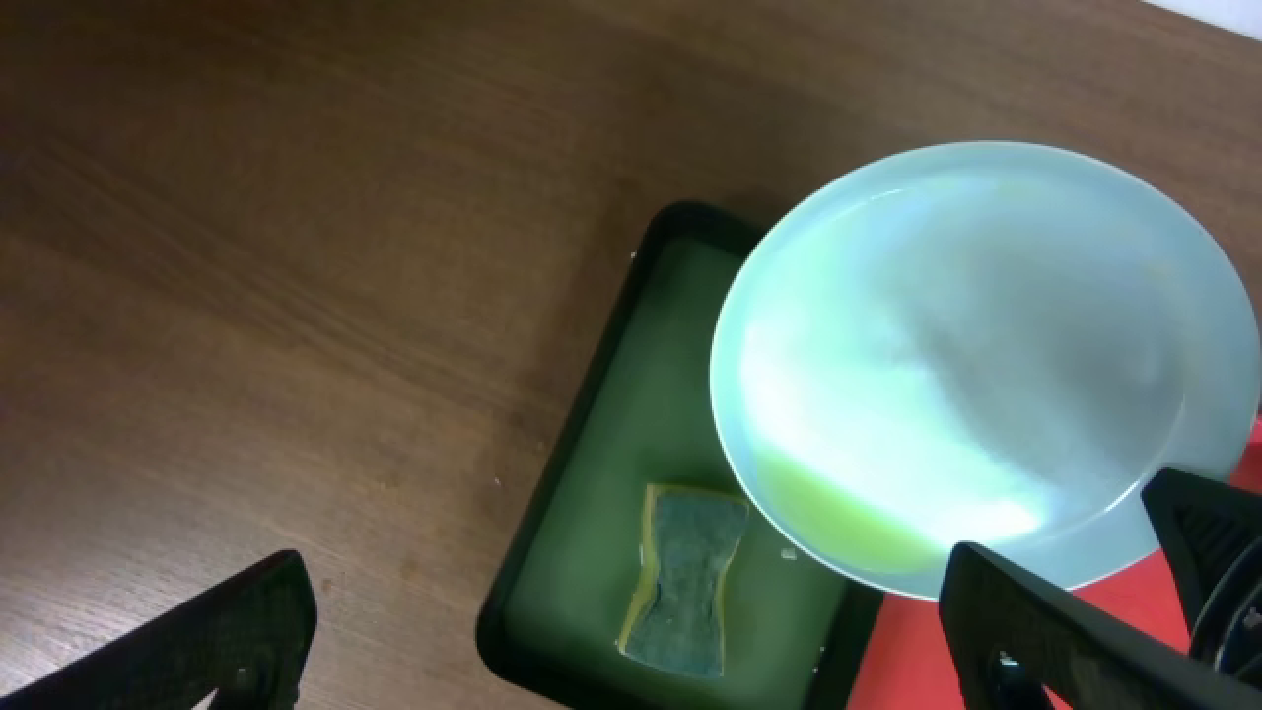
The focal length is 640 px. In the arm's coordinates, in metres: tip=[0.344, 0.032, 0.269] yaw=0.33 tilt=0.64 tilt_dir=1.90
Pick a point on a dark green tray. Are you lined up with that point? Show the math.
Dark green tray: at (637, 442)
Going straight down, the gripper lands at: (626, 504)
Offset right in the image ≈ 0.006 m
Offset up in the image ≈ 0.035 m
Image right, in the arm's axes = (cos(yaw), sin(yaw)) = (cos(0.33), sin(0.33)) = (0.946, 0.324)
Image up, in the arm's axes = (-sin(yaw), cos(yaw)) = (-0.324, 0.946)
Move = offset right × image right + offset up × image up = 0.006 × (0.946, 0.324) + 0.035 × (-0.324, 0.946) = (-0.006, 0.035) m
Goal = tip + move = (0.344, 0.032) + (-0.006, 0.035) = (0.338, 0.067) m
Distance to move = √((-0.006)² + 0.035²) = 0.036 m
Lined up (within 0.02 m)? 0.036 ≥ 0.02, so no
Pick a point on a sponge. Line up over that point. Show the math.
Sponge: at (695, 519)
Going straight down, the gripper lands at: (626, 504)
Offset right in the image ≈ 0.037 m
Offset up in the image ≈ -0.006 m
Image right, in the arm's axes = (cos(yaw), sin(yaw)) = (cos(0.33), sin(0.33)) = (0.946, 0.324)
Image up, in the arm's axes = (-sin(yaw), cos(yaw)) = (-0.324, 0.946)
Move = offset right × image right + offset up × image up = 0.037 × (0.946, 0.324) + (-0.006) × (-0.324, 0.946) = (0.037, 0.006) m
Goal = tip + move = (0.344, 0.032) + (0.037, 0.006) = (0.381, 0.038) m
Distance to move = √(0.037² + 0.006²) = 0.037 m
Lined up before the move (within 0.02 m)? 0.037 ≥ 0.02, so no
